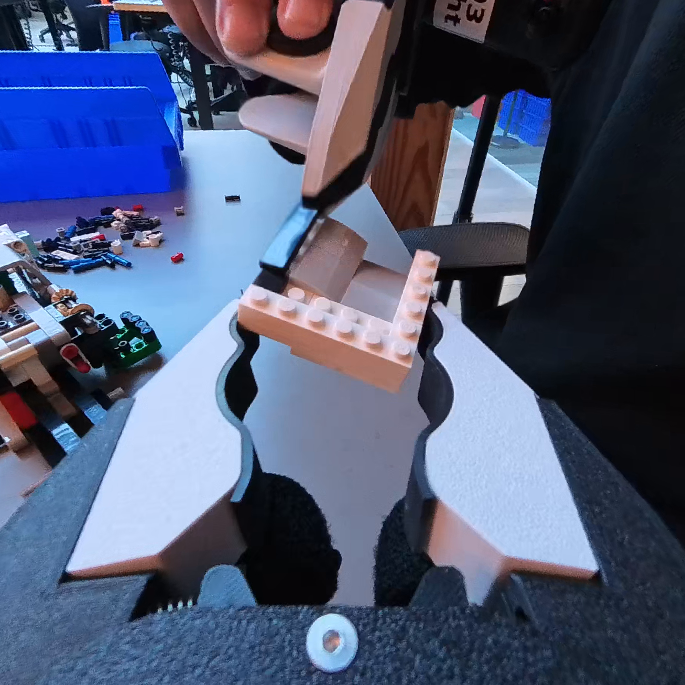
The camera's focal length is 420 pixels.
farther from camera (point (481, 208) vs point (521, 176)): point (521, 176)
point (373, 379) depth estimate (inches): 4.5
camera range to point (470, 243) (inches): 18.4
